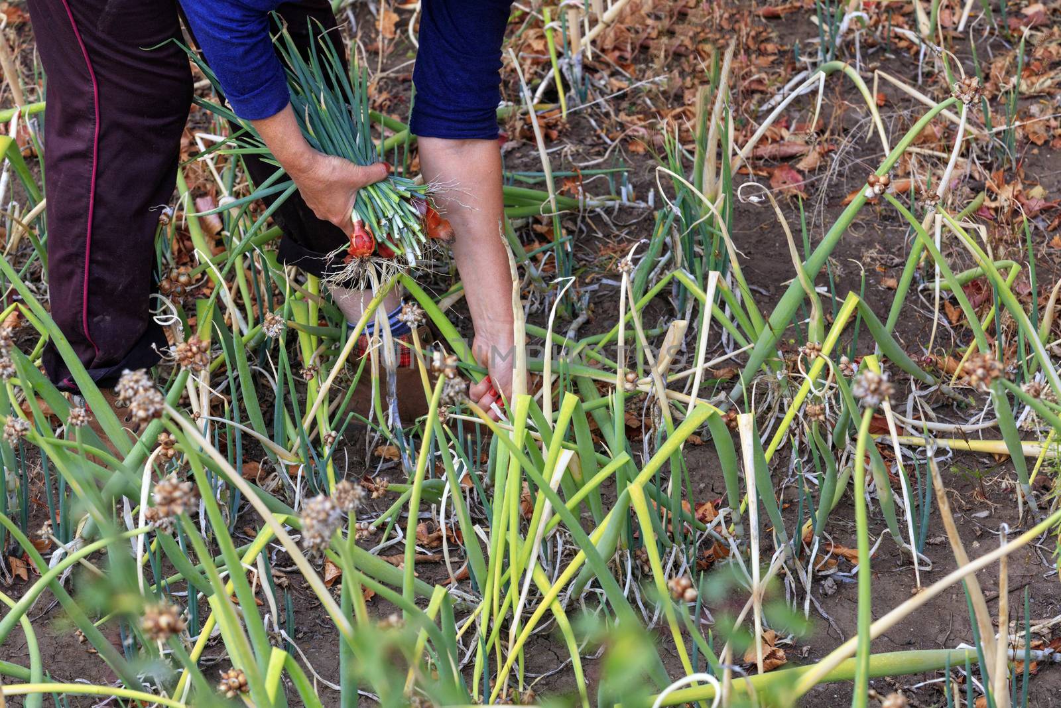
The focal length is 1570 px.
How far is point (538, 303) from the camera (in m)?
2.047
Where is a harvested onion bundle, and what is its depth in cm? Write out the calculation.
Position in the image: (351, 139)
Endpoints: (279, 35), (413, 265)
Span in pixels = √((413 - 279)² + (265 - 35)²) = 266 px
Physical span ≈ 30.0 cm
Distance from the camera = focal length · physical span / span in pixels = 1570 · 30.0 / 266 = 177.1 cm
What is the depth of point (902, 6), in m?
2.527
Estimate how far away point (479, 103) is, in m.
1.833
